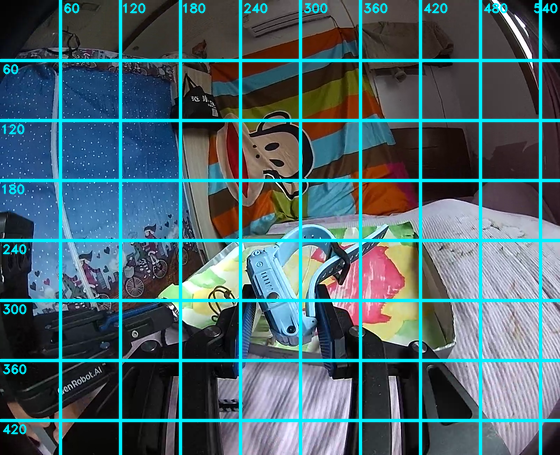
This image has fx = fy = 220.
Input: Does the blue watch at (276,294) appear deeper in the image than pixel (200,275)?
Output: No.
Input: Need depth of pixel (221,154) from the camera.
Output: It's about 139.1 centimetres away.
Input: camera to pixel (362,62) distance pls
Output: About 118.5 centimetres from the camera.
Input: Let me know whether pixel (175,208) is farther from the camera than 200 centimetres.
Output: No.
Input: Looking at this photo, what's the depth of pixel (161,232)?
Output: Roughly 95.9 centimetres from the viewpoint.
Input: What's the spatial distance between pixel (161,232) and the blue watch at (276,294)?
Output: About 105.0 centimetres.
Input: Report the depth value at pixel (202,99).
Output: That's 108.2 centimetres.
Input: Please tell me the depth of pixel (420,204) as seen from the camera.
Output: It's roughly 107.8 centimetres from the lens.
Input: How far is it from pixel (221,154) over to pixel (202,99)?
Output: My estimate is 42.5 centimetres.
